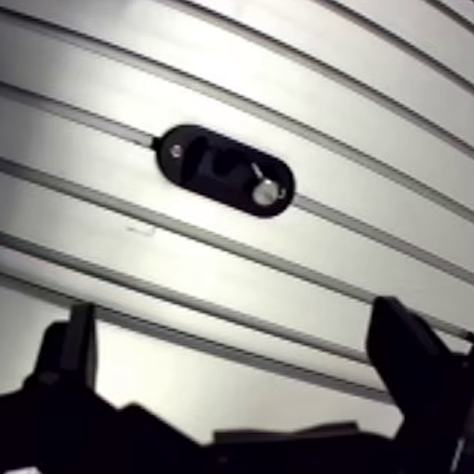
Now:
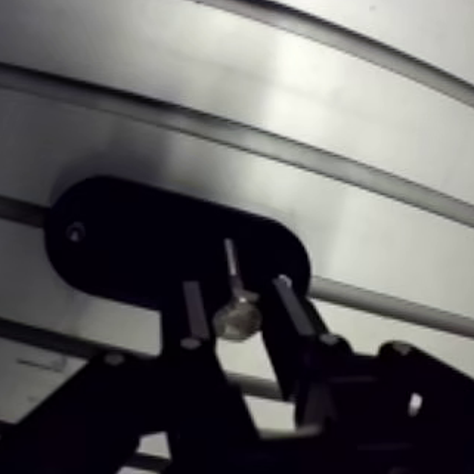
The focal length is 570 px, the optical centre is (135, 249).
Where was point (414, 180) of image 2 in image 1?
[352, 146]
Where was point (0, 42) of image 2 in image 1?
[143, 44]
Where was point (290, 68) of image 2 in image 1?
[291, 79]
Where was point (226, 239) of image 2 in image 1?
[253, 163]
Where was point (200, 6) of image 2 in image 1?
[248, 41]
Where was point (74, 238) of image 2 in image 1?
[174, 153]
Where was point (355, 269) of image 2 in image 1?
[318, 192]
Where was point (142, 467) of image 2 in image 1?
[189, 307]
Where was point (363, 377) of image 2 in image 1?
on the gripper
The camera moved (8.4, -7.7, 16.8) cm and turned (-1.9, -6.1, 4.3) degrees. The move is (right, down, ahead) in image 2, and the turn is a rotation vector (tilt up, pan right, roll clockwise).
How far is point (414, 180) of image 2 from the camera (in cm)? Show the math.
Same point in image 1: (352, 146)
Lens distortion: too large to triangulate
Depth by eye: about 21.5 cm
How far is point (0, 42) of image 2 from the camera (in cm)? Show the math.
Same point in image 1: (143, 44)
Lens distortion: too large to triangulate
Depth by eye: about 19.9 cm
